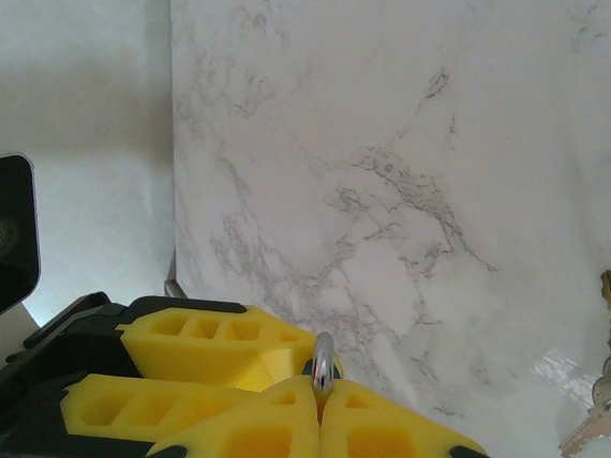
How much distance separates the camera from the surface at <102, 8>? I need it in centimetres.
56 cm
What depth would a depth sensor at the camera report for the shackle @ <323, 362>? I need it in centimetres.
9 cm
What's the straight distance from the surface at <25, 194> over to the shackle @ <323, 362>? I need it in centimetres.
10 cm
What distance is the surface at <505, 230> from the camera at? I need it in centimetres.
15 cm
